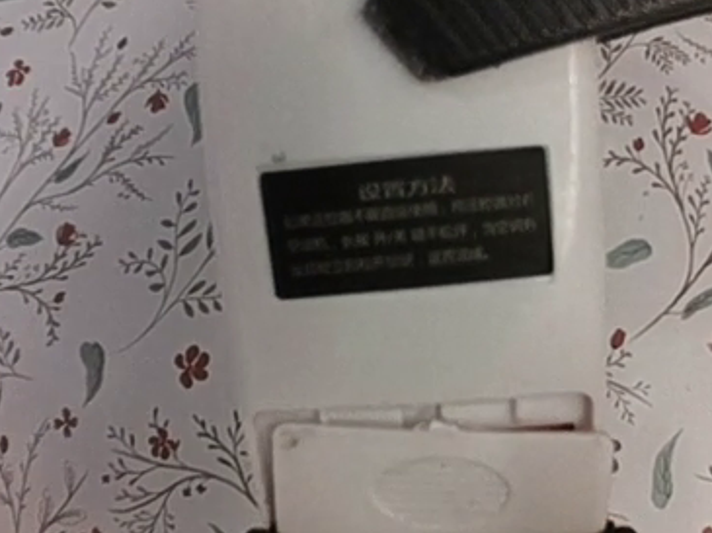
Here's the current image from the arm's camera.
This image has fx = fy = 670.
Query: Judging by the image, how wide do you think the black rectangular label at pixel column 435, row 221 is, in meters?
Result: Roughly 0.016 m.
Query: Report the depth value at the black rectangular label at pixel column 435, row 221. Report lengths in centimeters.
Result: That's 8.4 cm.
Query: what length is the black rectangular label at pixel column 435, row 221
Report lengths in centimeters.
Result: It comes to about 3.6 cm.
